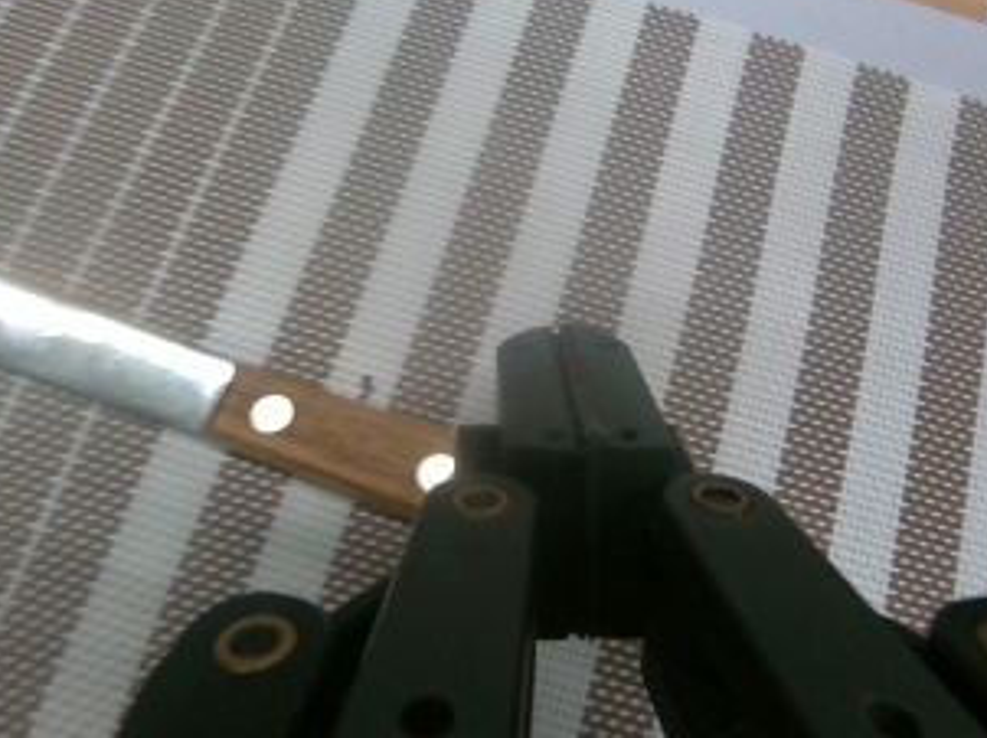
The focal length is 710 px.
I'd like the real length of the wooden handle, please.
3.2 centimeters

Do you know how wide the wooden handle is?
1.3 centimeters

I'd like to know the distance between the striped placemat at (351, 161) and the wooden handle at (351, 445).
5.6 centimeters

